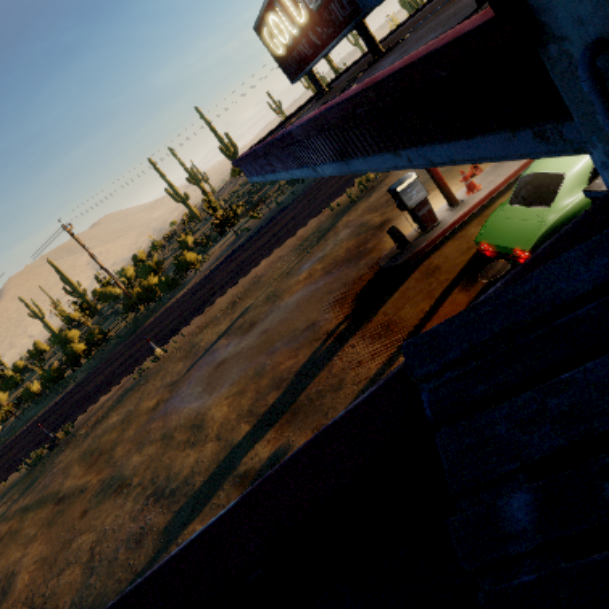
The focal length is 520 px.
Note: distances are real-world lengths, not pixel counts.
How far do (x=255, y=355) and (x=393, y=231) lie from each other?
5538mm

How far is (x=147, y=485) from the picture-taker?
13318 millimetres

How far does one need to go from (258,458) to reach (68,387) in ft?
89.3

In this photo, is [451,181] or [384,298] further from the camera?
[451,181]

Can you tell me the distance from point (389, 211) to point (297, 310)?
4.94m

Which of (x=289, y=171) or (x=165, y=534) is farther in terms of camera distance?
(x=165, y=534)

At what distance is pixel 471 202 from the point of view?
13817mm

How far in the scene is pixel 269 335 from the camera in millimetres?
16181

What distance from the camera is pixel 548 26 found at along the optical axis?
222 centimetres

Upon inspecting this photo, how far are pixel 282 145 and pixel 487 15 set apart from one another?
5.51 metres

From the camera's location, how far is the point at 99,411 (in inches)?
887

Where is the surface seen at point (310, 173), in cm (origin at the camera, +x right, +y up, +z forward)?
(7, 200, 785)

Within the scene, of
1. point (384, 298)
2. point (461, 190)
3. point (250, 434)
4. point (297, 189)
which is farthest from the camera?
point (297, 189)

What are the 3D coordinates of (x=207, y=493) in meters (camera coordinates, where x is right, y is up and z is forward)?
(-2.11, -4.06, 10.96)

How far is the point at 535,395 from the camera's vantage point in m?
1.06

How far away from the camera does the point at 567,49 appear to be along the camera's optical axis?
2226mm

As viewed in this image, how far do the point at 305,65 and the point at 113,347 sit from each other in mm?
27720

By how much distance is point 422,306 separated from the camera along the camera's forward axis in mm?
11419

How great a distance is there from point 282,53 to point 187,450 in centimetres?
1000

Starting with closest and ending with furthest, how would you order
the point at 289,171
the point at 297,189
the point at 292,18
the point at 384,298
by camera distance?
the point at 289,171, the point at 292,18, the point at 384,298, the point at 297,189

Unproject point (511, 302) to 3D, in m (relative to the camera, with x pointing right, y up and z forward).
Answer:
(0.50, 0.01, 1.27)

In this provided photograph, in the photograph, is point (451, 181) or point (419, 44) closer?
point (419, 44)

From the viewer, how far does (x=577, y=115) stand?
8.03ft
